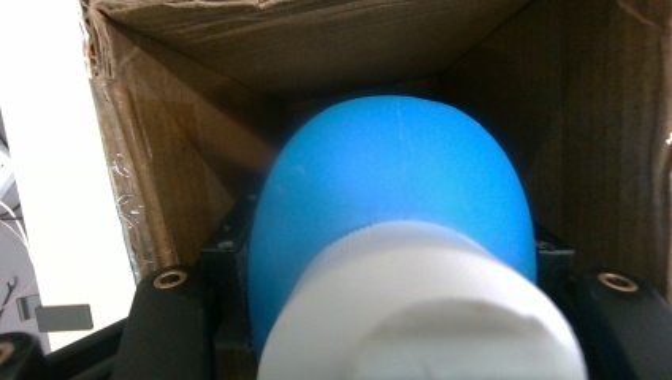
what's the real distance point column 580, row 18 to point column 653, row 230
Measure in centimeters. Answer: 5
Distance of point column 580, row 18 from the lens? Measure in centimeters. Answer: 7
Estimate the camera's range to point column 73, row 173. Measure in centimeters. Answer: 26
